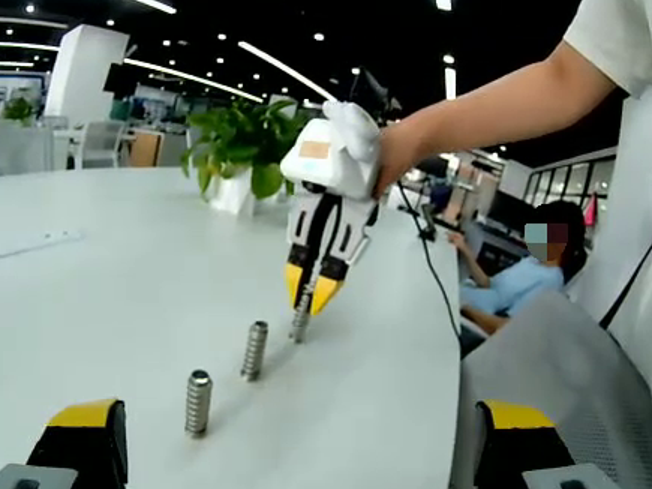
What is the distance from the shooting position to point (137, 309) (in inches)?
11.47

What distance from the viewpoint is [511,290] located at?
39.53 inches

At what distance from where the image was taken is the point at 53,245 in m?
0.345

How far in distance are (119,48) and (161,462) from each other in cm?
638.7

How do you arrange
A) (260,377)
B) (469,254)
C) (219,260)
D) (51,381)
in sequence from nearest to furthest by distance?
(51,381) → (260,377) → (219,260) → (469,254)

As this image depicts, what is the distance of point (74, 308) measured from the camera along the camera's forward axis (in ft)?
0.819

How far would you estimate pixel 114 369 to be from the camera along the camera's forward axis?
205 millimetres

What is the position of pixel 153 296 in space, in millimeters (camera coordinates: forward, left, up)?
(327, 199, -58)

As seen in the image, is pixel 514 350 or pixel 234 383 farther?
pixel 514 350

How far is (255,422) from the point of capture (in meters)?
0.213

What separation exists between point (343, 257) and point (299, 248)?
0.049 meters

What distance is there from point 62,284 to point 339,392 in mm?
337

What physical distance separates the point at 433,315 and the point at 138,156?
4.858m

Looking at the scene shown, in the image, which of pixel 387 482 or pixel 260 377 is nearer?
pixel 387 482

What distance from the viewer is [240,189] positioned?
73.2cm

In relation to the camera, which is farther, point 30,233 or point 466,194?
point 466,194

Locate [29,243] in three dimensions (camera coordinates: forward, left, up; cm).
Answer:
(31.9, 43.8, 1.3)

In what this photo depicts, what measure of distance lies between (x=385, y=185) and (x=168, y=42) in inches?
251.07

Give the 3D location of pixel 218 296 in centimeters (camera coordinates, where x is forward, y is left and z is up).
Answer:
(37.7, 13.4, -6.4)

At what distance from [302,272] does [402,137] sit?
17.2 centimetres

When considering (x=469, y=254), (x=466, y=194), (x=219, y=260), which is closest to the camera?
(x=219, y=260)

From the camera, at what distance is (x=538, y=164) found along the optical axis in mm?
5262

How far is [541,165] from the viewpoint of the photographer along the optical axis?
5231 mm
